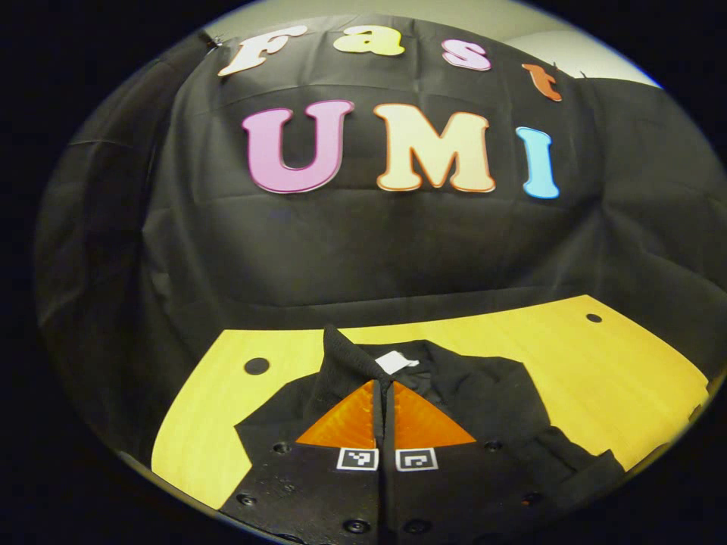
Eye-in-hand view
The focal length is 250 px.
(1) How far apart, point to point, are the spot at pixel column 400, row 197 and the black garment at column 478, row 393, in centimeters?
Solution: It's about 50.4 cm.
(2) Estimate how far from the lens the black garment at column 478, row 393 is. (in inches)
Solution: It's 10.5 in away.
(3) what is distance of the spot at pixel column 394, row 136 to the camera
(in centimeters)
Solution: 50.8 cm or so.
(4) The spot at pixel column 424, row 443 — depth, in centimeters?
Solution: It's roughly 6.9 cm from the lens.
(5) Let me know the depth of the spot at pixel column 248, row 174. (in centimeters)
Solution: I'd say 52.9 cm.
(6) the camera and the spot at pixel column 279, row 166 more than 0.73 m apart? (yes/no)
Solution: No
